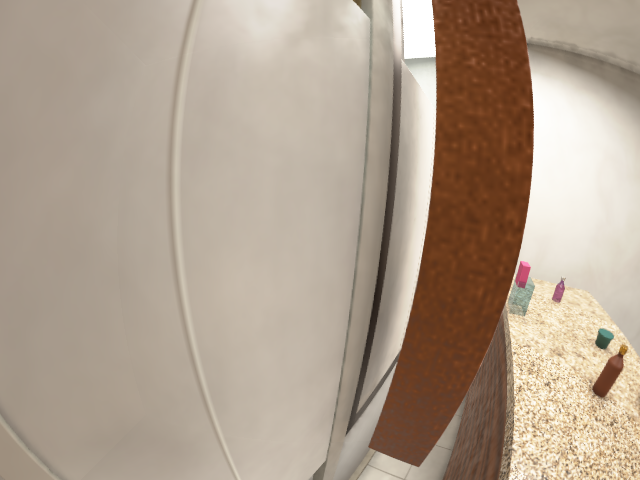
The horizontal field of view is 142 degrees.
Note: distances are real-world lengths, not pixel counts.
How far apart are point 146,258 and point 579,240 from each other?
2326 millimetres

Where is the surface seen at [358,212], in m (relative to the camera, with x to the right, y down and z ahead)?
(0.035, -0.025, 0.229)

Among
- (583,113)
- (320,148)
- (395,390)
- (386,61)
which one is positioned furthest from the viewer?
(583,113)

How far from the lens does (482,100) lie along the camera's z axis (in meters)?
0.17

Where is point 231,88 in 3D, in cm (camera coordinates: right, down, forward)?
(-4.0, -6.9, 9.9)

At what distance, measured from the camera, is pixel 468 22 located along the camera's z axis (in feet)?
0.49

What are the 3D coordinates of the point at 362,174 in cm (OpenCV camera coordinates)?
(3.8, -5.8, 22.2)

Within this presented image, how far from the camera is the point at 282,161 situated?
0.452 feet

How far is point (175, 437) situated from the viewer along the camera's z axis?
3.92 inches

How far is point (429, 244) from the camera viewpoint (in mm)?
220

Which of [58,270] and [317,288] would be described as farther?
[317,288]

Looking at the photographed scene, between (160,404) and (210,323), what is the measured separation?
0.05m

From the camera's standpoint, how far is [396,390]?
26.3 cm

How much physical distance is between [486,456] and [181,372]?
3.345ft

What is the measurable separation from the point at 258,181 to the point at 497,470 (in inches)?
35.64

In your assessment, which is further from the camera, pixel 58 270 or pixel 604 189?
pixel 604 189

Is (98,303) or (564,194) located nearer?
(98,303)

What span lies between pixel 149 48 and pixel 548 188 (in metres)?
2.19

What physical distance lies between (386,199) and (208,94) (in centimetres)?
23.0

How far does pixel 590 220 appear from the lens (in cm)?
115.9

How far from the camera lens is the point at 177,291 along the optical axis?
9.9 cm

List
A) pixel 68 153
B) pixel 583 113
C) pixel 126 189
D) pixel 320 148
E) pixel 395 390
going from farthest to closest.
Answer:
1. pixel 583 113
2. pixel 395 390
3. pixel 320 148
4. pixel 126 189
5. pixel 68 153

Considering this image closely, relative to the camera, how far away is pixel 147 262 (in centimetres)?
8.5
